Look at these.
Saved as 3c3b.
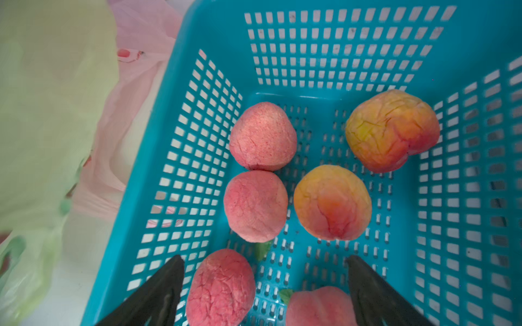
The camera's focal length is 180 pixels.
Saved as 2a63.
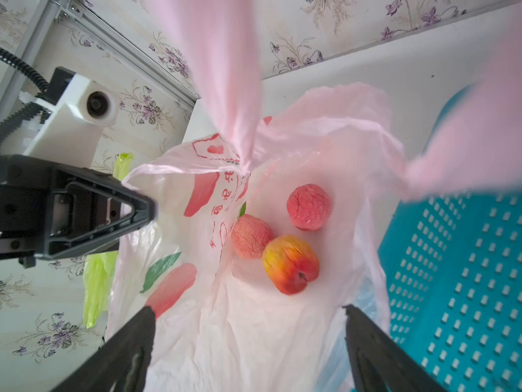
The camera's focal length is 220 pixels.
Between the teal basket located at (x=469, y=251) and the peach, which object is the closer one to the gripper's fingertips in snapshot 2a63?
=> The peach.
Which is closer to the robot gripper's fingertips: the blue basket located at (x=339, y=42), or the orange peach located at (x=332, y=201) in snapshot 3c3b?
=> The orange peach.
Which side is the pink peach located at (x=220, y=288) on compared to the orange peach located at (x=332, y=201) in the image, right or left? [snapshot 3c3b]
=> Left.
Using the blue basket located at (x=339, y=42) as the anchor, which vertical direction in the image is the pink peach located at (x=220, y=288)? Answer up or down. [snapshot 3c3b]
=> Down.
